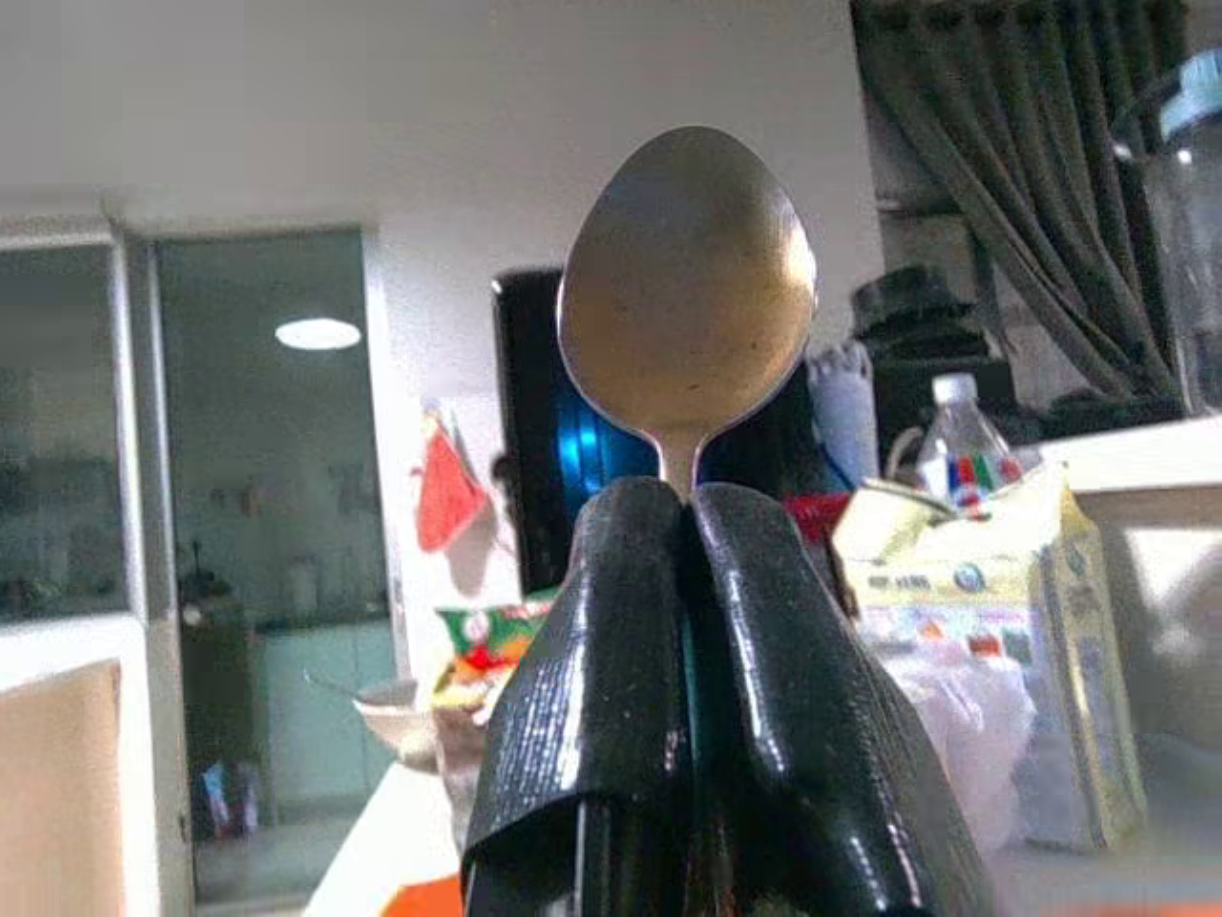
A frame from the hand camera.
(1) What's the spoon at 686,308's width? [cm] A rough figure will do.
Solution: 5 centimetres
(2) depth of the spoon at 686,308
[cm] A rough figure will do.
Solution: 13 centimetres
